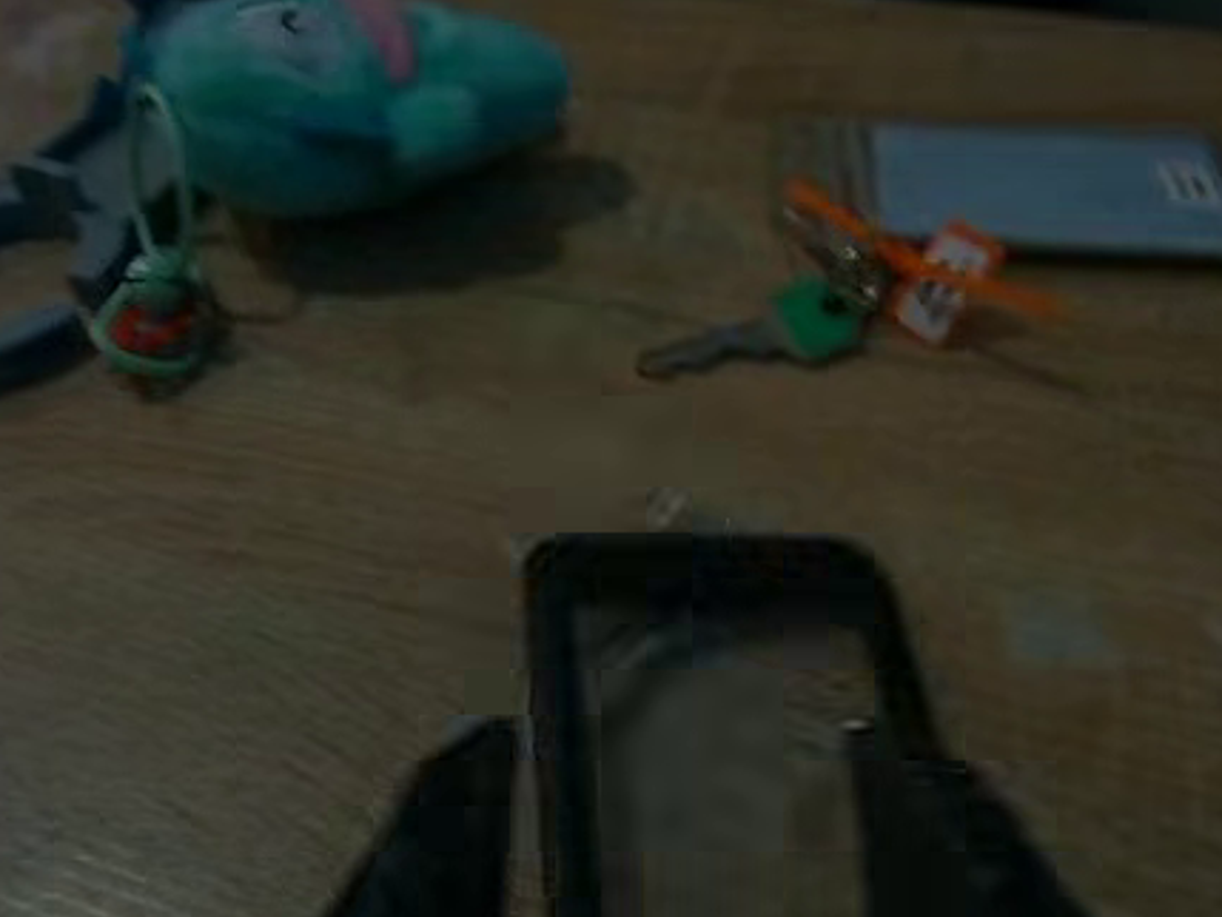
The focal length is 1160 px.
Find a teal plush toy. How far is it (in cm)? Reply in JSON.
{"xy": [326, 98], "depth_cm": 26.6}
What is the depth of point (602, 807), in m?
0.199
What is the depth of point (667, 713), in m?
0.210
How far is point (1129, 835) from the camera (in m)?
0.199
